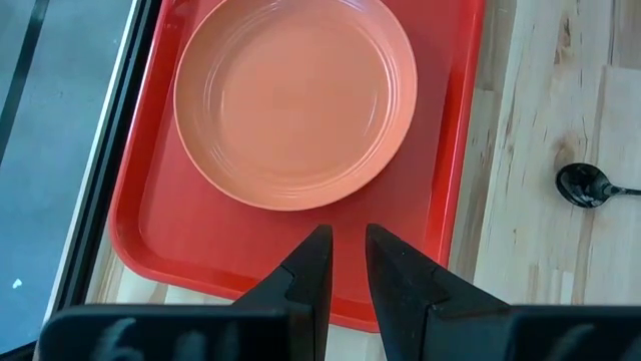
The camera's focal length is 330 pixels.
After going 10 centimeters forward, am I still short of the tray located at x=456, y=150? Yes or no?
Yes
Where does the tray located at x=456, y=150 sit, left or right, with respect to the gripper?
Going by the photo, right.
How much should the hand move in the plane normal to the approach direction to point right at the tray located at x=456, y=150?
You'd move 11.8 centimeters to the right and 2.2 centimeters down.
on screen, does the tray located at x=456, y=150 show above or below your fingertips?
In the picture, the tray located at x=456, y=150 is above the fingertips.
